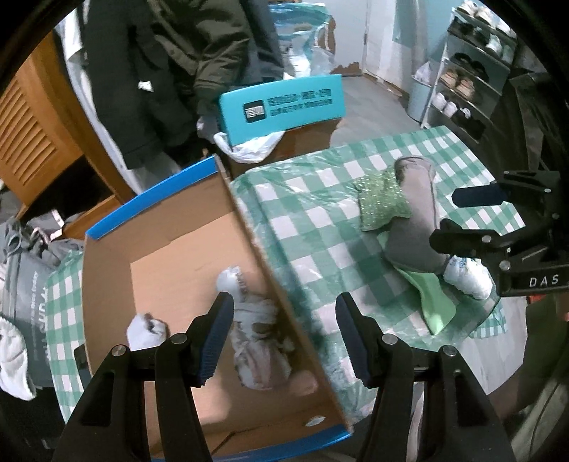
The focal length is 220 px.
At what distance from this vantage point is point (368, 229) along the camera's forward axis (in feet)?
1.008

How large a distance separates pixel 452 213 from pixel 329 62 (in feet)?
1.736

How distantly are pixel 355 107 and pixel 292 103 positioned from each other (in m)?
0.935

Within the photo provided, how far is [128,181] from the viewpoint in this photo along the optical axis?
0.551 metres

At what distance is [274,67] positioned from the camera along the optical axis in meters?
0.417

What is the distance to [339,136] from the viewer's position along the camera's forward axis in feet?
3.238

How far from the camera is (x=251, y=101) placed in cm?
43.2

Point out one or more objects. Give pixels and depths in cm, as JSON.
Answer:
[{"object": "cardboard box", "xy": [107, 270], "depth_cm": 23.8}, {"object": "sparkly green cloth", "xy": [381, 204], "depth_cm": 30.0}, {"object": "green checked tablecloth", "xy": [313, 227], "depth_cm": 31.3}, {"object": "white sock", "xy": [468, 277], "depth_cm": 21.7}, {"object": "small grey balled sock", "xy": [146, 329], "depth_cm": 21.0}]

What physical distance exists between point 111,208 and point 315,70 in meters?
0.821

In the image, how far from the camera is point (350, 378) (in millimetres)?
206

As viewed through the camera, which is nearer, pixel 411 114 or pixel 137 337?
pixel 137 337

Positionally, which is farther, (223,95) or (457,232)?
(223,95)

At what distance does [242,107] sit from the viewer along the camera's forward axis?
0.432 metres

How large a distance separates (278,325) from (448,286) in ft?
0.846

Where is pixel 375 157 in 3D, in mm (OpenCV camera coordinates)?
(181, -161, 379)

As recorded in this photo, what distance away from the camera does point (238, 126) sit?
1.513 feet

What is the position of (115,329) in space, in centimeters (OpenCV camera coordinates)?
(-21.8, 11.8, 20.3)

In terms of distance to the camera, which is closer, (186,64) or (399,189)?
(399,189)
